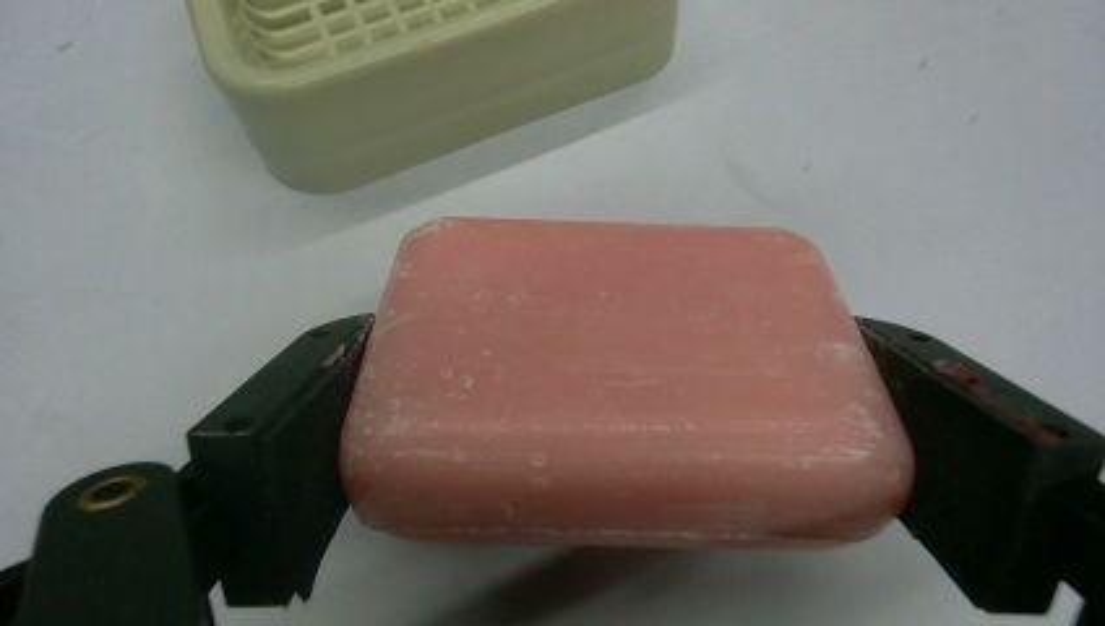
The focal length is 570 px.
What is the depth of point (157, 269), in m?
0.140
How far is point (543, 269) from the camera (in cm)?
8.8
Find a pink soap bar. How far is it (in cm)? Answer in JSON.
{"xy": [618, 395], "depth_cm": 7.2}
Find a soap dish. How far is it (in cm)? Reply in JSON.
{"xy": [366, 84], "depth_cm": 12.7}
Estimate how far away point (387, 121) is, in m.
0.136
